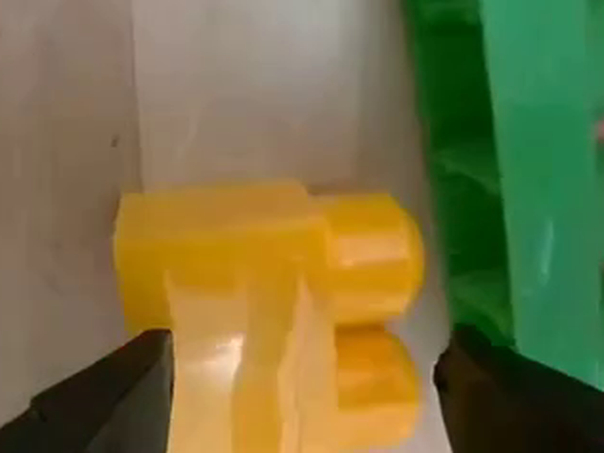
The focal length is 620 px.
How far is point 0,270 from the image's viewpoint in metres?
0.134

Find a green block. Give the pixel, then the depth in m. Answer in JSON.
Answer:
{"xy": [534, 130], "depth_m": 0.110}

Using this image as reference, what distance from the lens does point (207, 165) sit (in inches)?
5.40

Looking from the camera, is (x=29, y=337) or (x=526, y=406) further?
(x=29, y=337)

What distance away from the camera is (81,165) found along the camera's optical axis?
0.430 ft

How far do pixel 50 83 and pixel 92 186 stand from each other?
0.91 inches

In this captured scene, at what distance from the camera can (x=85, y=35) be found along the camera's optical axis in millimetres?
123

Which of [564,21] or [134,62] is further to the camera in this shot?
[134,62]

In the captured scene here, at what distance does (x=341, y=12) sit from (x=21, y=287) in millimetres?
93

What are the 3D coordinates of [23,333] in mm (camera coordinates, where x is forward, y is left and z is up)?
(140, 66, -25)

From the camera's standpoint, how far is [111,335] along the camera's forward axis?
14.5cm

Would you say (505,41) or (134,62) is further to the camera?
(134,62)

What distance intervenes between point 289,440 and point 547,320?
5.3cm

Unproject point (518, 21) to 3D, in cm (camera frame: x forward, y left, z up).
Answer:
(10.4, -3.4, 3.3)

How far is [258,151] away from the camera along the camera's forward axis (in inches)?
5.48

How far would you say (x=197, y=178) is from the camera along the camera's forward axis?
13.8 cm

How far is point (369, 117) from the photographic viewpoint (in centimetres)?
14.3
